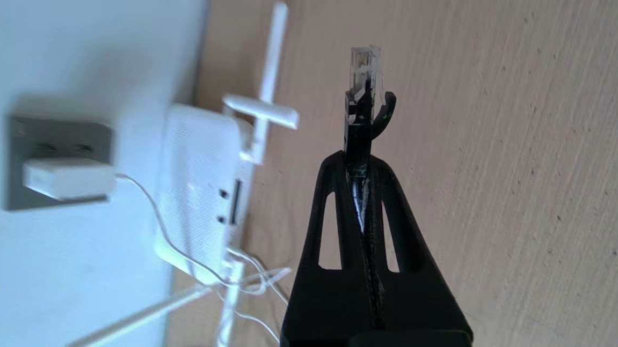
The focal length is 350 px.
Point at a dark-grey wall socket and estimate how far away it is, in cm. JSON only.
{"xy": [61, 138], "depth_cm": 32.3}
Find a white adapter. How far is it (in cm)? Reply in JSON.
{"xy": [69, 178], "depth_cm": 30.6}
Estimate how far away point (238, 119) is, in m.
0.373
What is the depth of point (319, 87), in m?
0.350
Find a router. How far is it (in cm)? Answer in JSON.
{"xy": [192, 213], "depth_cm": 40.6}
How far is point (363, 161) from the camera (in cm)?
11.5
